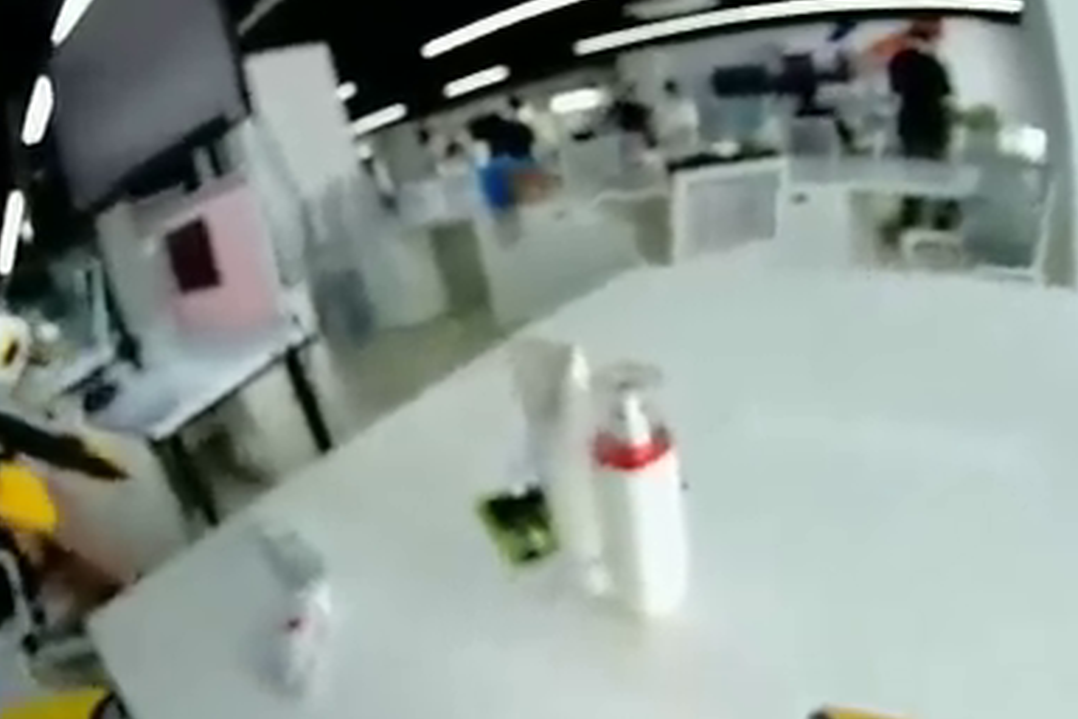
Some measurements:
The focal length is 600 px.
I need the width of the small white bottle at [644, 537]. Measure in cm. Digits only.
5.1
